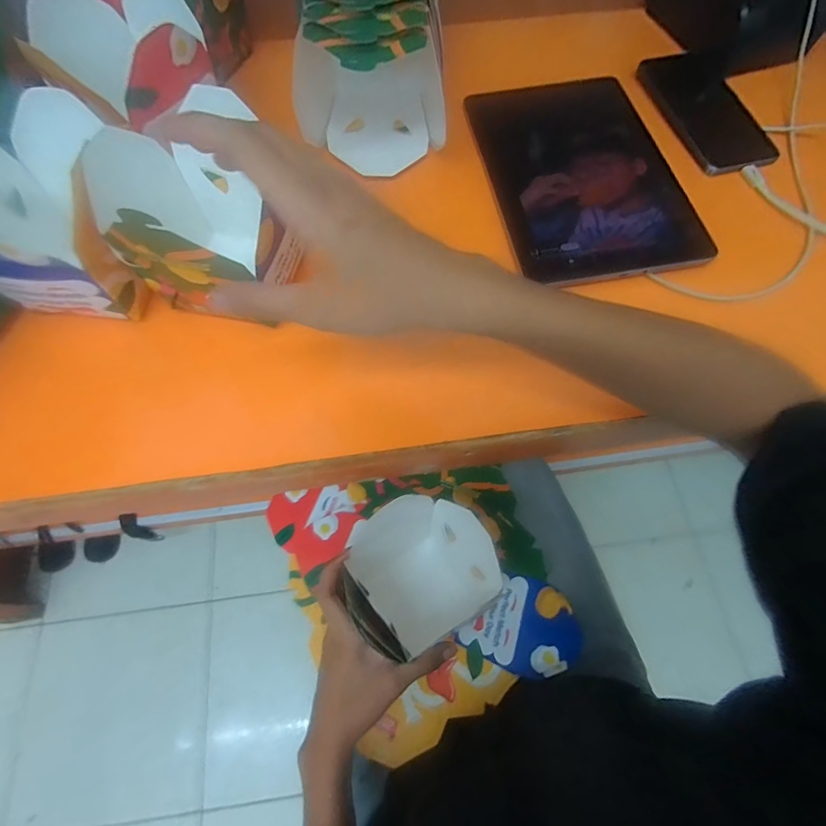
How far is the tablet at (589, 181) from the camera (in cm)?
41.4
